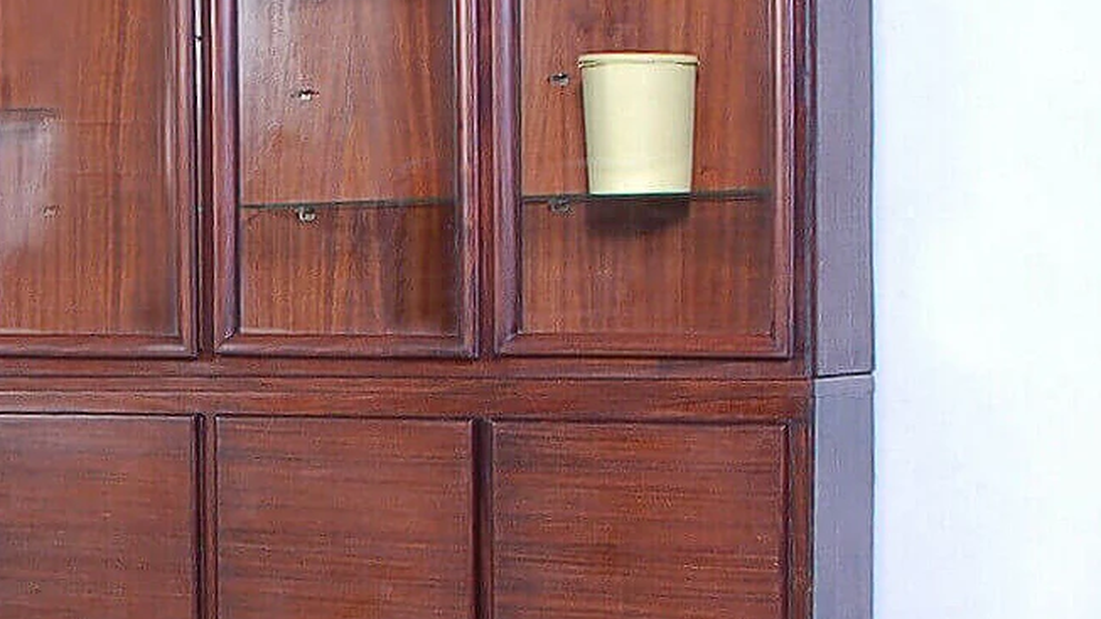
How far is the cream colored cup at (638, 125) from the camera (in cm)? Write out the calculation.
Edges: (637, 52), (637, 196)
True size ~ 17.6 cm
Size in the image = 196 - 52 = 144 px
Focal length ~ 2430 px
Depth = focal length * true size / size in the image = 2430 * 17.6 / 144 = 297.0 cm
